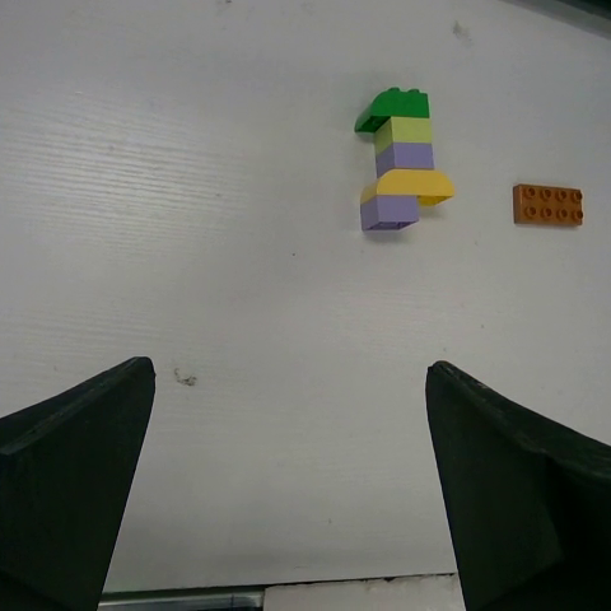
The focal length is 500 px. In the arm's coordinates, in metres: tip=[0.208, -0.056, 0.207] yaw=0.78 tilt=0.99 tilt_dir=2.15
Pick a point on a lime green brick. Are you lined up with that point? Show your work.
Lime green brick: at (401, 127)
Where the gripper would land if lowered vertically: (212, 358)
Offset right in the image ≈ 0.125 m
Offset up in the image ≈ 0.163 m
Image right, in the arm's axes = (cos(yaw), sin(yaw)) = (cos(0.78), sin(0.78)) = (0.711, 0.703)
Image up, in the arm's axes = (-sin(yaw), cos(yaw)) = (-0.703, 0.711)
Move = offset right × image right + offset up × image up = 0.125 × (0.711, 0.703) + 0.163 × (-0.703, 0.711) = (-0.026, 0.204) m
New position = tip + move = (0.208, -0.056) + (-0.026, 0.204) = (0.182, 0.148) m
Length of the move = √((-0.026)² + 0.204²) = 0.206 m
Lined up (within 0.02 m)? 0.206 ≥ 0.02, so no
